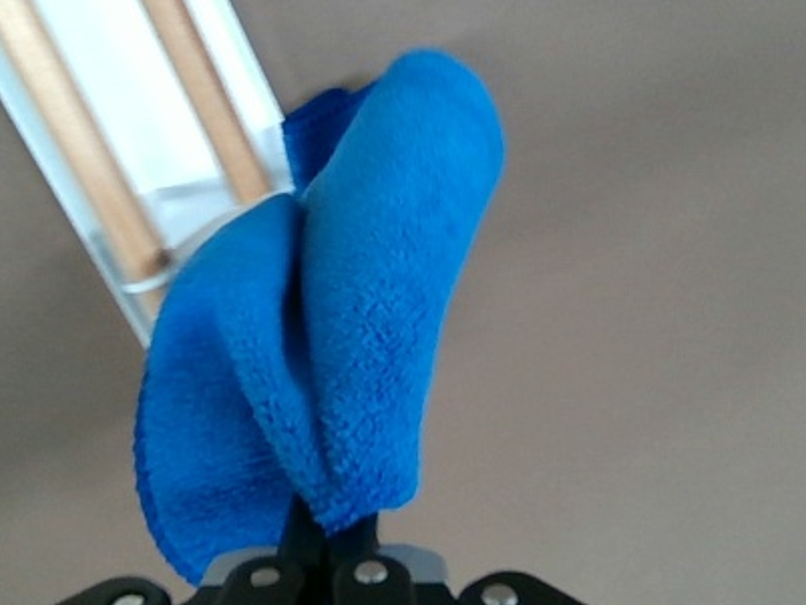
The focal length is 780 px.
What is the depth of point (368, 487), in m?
0.134
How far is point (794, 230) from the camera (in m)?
0.485
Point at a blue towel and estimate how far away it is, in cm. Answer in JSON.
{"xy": [290, 360], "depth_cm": 14.5}
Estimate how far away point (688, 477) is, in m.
0.502
